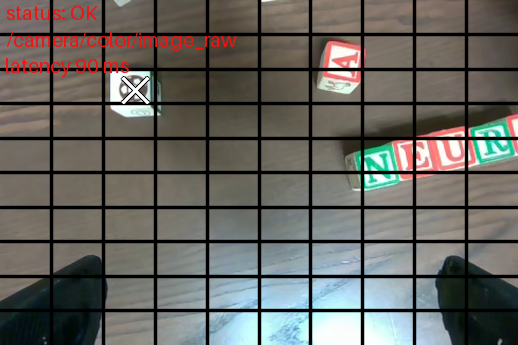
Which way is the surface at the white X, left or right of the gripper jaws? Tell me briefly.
Left.
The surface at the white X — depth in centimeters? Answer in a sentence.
The camera is 25.3 centimetres from the surface at the white X.
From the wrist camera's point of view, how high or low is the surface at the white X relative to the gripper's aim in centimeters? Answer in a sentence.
The surface at the white X is 0.4 centimetres up.
